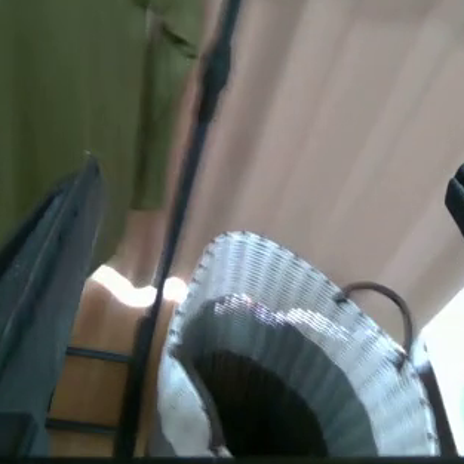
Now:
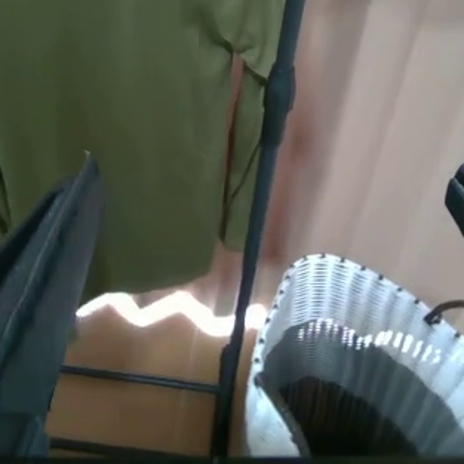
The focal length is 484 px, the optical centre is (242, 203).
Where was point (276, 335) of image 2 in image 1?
[194, 309]
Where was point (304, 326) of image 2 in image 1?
[220, 301]
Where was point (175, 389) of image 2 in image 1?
[87, 358]
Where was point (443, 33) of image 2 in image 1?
[375, 29]
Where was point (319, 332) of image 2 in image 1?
[234, 307]
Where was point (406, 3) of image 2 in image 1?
out of view
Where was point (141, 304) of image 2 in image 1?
hidden
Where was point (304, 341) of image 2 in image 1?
[220, 315]
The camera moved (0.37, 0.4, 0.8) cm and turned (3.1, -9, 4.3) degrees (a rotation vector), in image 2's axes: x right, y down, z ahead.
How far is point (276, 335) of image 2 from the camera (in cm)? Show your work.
Match in image 1: (194, 309)
Lens distortion: small
With the camera's turn undone = (194, 309) rotated by (-3.1, 9, -4.3) degrees = (279, 337)
Shift in x = 279 - 276 = 3 px, too small to triangulate
Depth by eye ~ 81.0 cm
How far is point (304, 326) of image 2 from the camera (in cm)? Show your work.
Match in image 1: (220, 301)
Lens distortion: small
With the camera's turn undone = (220, 301) rotated by (-3.1, 9, -4.3) degrees = (305, 328)
Shift in y = 328 - 326 = 2 px, too small to triangulate
Depth by eye ~ 87.2 cm
